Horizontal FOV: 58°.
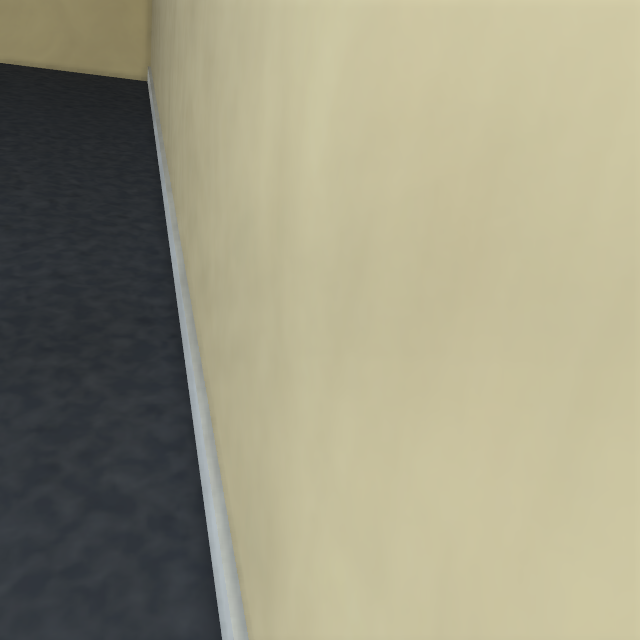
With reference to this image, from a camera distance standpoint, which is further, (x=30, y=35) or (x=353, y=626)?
(x=30, y=35)

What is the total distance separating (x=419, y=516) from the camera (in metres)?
0.301

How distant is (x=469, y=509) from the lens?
25.7cm

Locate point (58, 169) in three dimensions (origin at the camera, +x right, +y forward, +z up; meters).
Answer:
(-0.978, 2.173, 0.563)

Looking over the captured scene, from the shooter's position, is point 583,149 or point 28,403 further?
point 28,403

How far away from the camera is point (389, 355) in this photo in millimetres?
336

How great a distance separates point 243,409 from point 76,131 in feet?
7.542

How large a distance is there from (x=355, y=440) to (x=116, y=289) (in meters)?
1.282

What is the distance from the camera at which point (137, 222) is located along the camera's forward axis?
1.899 metres

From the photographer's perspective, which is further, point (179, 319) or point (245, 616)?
point (179, 319)

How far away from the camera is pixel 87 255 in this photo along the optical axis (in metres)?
1.655

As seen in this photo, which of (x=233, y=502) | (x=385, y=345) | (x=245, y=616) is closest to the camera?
(x=385, y=345)

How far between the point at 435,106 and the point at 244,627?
2.234 ft

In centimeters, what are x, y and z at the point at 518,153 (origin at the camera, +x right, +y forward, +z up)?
(7.7, 22.5, 6.5)

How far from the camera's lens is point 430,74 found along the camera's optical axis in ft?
0.954

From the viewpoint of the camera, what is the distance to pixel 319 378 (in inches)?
18.00

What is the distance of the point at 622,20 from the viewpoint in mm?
178

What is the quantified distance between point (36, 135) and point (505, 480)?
2697 mm

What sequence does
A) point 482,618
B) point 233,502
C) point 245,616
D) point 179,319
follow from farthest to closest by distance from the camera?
point 179,319, point 233,502, point 245,616, point 482,618

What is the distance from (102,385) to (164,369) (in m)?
0.136

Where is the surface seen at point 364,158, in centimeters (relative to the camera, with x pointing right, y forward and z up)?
(2.8, 37.1, 10.3)

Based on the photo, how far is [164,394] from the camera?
1211 millimetres

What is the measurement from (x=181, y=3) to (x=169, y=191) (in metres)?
0.566
